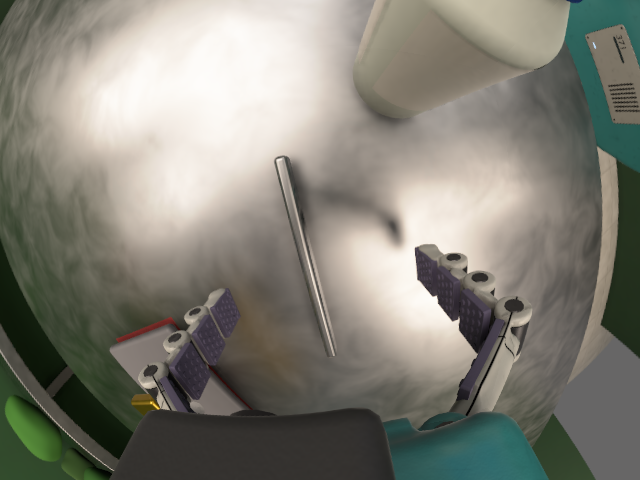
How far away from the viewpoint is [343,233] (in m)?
0.165

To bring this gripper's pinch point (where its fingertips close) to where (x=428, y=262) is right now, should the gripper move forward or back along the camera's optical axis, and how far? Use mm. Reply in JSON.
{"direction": "back", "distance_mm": 27}

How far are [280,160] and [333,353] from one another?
0.464 feet

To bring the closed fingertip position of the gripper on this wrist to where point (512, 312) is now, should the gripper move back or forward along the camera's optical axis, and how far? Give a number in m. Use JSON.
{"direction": "back", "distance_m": 0.083}

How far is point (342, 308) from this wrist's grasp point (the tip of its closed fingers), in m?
0.046

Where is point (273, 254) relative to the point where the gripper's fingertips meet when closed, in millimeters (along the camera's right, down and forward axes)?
(-34, -17, 23)

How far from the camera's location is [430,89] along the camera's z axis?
0.248 feet

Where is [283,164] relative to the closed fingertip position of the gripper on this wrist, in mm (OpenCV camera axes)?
(-22, -70, -13)

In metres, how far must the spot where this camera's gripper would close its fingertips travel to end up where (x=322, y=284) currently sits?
0.030

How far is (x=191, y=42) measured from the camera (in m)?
0.122

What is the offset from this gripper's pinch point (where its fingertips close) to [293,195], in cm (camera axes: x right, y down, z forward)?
(-1.7, -5.3, -0.7)

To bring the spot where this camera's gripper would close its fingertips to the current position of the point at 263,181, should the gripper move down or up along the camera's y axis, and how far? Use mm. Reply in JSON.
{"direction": "up", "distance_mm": 65}

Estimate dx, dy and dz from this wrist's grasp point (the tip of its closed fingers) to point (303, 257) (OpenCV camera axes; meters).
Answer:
(-0.012, -0.017, 0.004)

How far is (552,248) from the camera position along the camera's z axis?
0.169m

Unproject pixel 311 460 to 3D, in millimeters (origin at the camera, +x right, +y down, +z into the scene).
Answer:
(-1, 19, 15)

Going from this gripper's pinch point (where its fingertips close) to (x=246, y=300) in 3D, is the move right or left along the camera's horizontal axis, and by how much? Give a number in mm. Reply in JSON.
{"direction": "left", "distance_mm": 58}

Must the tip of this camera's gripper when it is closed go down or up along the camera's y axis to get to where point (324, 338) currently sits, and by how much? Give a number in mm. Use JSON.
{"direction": "down", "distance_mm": 44}

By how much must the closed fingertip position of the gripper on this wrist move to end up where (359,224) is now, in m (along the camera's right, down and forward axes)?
(0.025, -0.038, 0.016)
